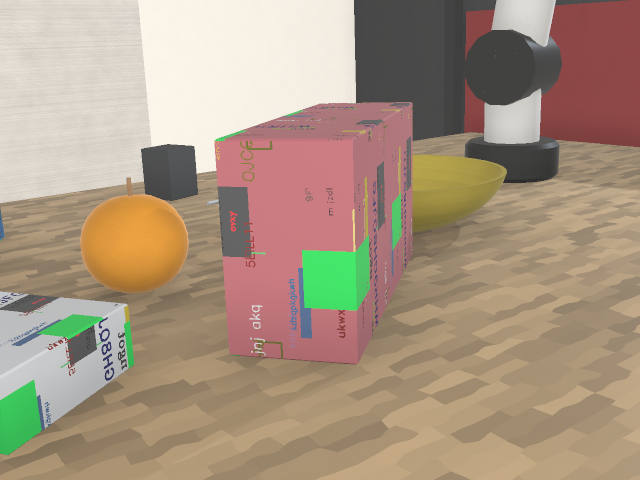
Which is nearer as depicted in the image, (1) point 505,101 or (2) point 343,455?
(2) point 343,455

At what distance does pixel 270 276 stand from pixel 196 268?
16.0cm

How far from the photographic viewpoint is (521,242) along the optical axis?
1.646ft

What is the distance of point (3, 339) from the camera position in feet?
0.94

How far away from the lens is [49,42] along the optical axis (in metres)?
1.59

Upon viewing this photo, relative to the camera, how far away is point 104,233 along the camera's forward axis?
0.40 m

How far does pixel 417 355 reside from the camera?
12.94 inches

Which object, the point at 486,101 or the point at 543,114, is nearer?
the point at 486,101

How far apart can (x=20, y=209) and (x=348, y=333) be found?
1.478 feet

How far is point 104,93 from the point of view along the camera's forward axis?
66.21 inches

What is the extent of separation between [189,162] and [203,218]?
4.06 inches

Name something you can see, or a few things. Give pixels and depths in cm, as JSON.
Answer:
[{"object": "block", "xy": [169, 171], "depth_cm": 67.0}]

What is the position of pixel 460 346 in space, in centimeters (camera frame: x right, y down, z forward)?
(6.3, 4.8, 33.7)

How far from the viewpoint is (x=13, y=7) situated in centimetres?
153.1

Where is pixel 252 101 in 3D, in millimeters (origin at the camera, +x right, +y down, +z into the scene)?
(-361, -740, 3996)

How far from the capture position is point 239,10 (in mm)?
3854

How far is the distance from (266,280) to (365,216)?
51mm
